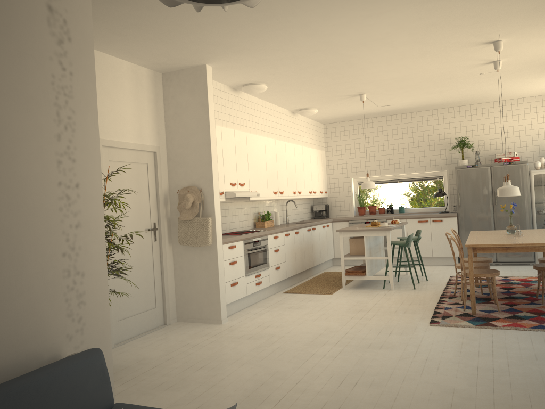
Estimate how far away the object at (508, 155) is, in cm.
823.2
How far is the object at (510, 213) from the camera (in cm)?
569.7
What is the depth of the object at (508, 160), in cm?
822.7
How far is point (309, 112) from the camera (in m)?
8.18
